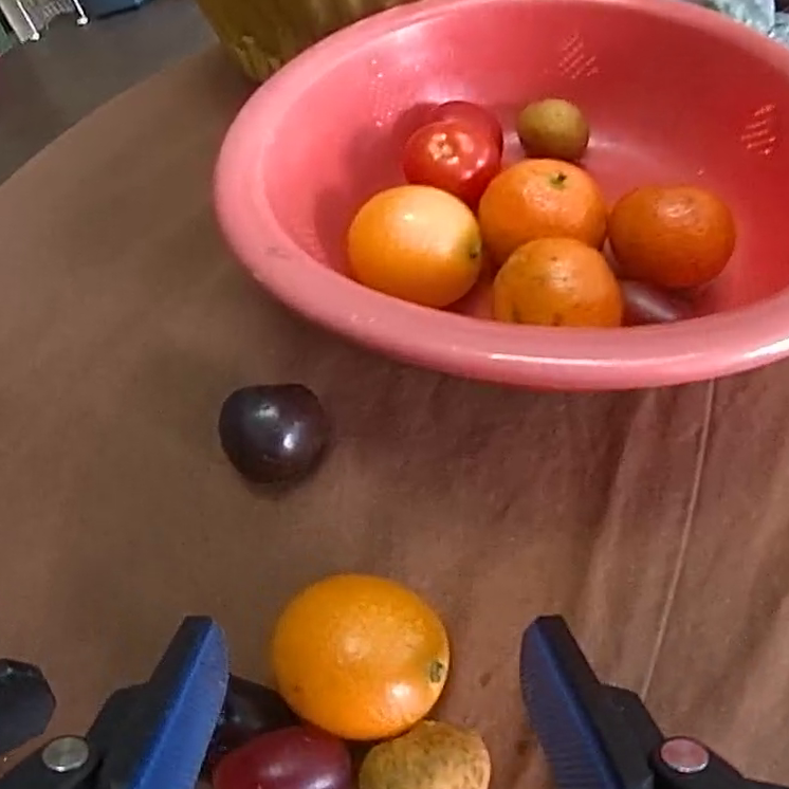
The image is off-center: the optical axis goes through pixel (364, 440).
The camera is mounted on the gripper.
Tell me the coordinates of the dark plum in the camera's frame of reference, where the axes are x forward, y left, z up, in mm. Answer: (167, 25, 9)
